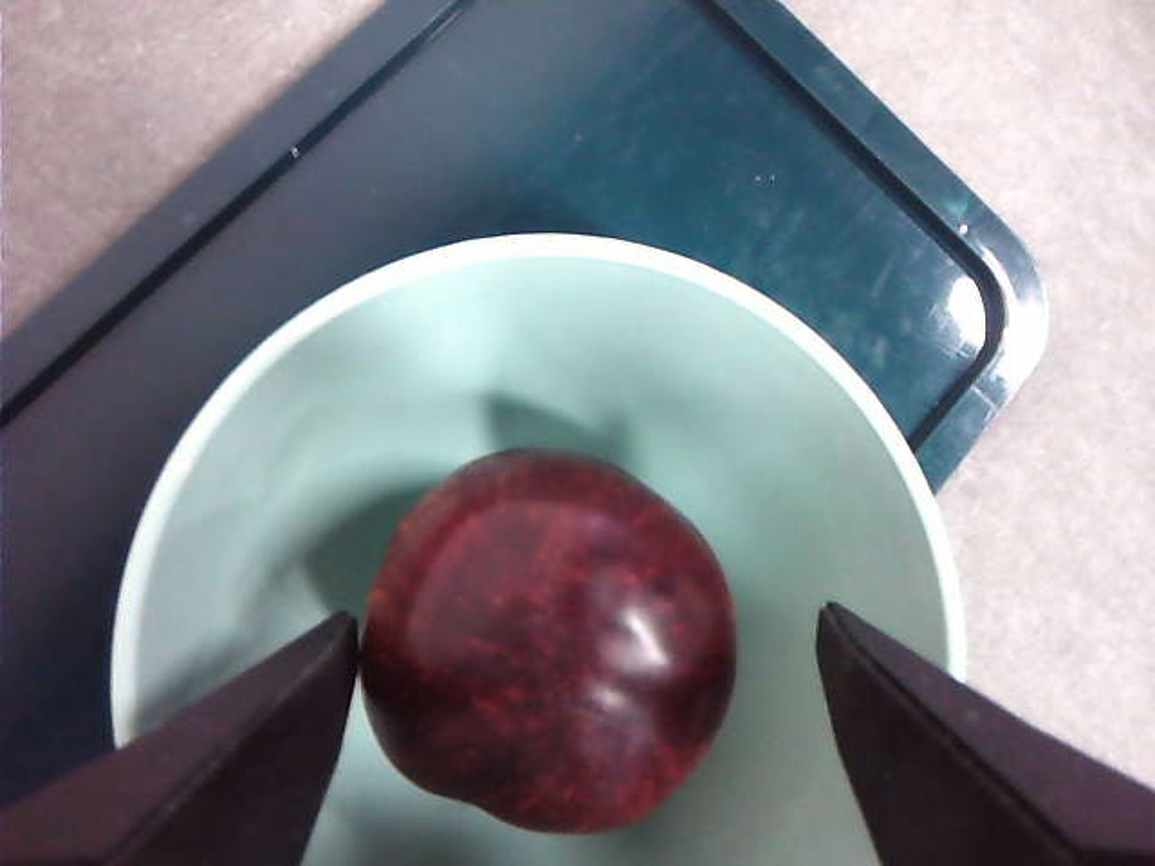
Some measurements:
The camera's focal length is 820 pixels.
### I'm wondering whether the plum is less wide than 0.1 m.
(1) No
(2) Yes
(2)

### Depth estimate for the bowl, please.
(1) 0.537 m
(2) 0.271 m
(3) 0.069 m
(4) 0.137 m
(4)

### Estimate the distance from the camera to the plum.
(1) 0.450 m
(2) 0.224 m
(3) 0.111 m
(3)

